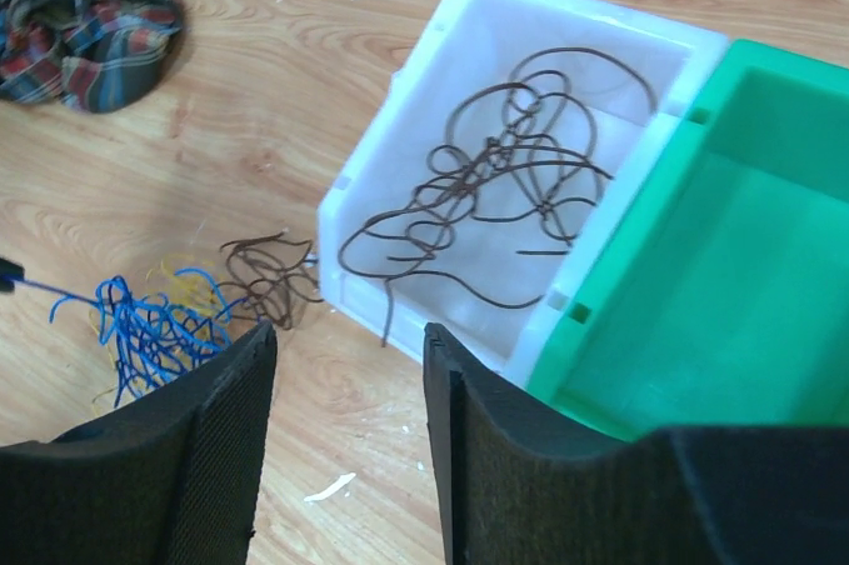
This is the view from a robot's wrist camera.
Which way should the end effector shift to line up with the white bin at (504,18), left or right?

Right

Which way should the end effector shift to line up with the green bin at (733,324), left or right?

Right

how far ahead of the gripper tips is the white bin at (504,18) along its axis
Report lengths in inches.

7.1 inches

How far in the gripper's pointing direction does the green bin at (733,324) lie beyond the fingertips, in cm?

6.1 centimeters

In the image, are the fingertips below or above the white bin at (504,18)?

Below

